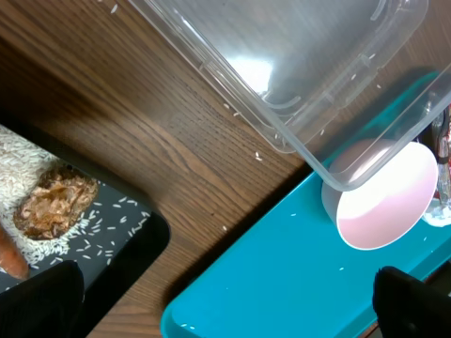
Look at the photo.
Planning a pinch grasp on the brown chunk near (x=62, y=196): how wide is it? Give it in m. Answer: 0.036 meters
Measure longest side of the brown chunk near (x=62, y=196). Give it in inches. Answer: 2.5 inches
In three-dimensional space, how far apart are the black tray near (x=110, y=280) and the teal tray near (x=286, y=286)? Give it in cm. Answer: 20.9 centimeters
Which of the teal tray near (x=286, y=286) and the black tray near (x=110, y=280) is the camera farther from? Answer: The teal tray
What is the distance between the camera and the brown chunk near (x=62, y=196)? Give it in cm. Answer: 21.8 centimeters
